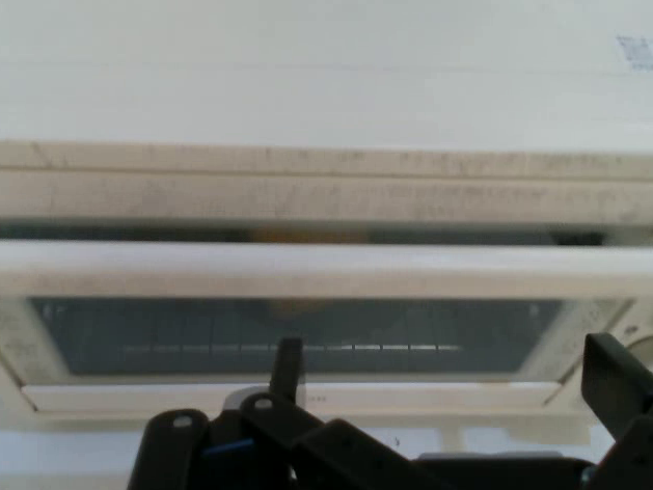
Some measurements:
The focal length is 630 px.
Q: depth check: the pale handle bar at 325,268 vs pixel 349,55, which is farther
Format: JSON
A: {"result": "pixel 349,55"}
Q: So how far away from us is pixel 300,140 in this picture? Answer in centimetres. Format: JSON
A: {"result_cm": 28.3}
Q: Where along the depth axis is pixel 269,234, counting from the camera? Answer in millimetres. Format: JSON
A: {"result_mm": 318}
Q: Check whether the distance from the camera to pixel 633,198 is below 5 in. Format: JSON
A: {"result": false}
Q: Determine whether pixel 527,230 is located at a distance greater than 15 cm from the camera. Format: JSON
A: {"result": true}
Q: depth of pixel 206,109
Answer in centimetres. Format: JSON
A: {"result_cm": 29.2}
